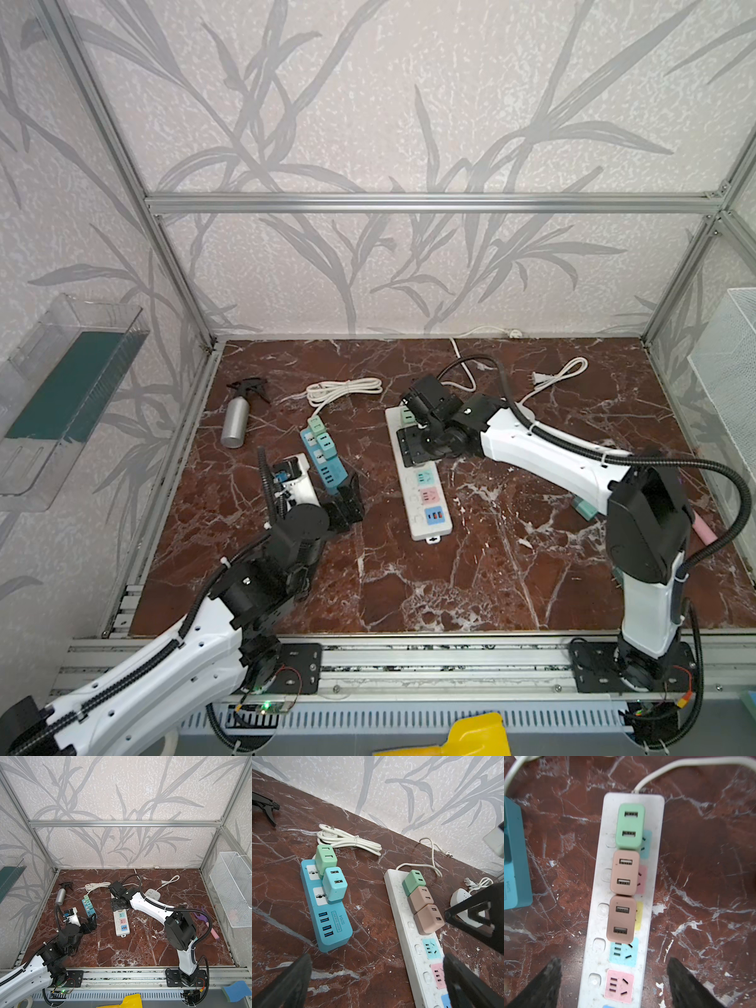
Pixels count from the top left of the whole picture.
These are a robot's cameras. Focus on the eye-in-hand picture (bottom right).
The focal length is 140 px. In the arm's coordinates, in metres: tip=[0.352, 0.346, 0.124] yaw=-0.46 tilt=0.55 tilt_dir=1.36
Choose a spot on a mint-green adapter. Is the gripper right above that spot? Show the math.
Mint-green adapter: pixel (630, 826)
Where the gripper would land: (617, 943)
Error right in the image ≈ 0.013 m
Error up in the image ≈ 0.104 m
Image right, in the arm's axes = (cos(yaw), sin(yaw)) = (cos(-0.46), sin(-0.46)) = (0.896, -0.444)
Image up, in the arm's axes = (-sin(yaw), cos(yaw)) = (0.444, 0.896)
Move = error right × image right + error up × image up = 0.013 × (0.896, -0.444) + 0.104 × (0.444, 0.896) = (0.058, 0.087) m
Target = tip + move = (0.352, 0.346) + (0.058, 0.087) = (0.410, 0.433) m
Distance to move = √(0.058² + 0.087²) = 0.105 m
Lined up (within 0.02 m)? 0.105 ≥ 0.02, so no
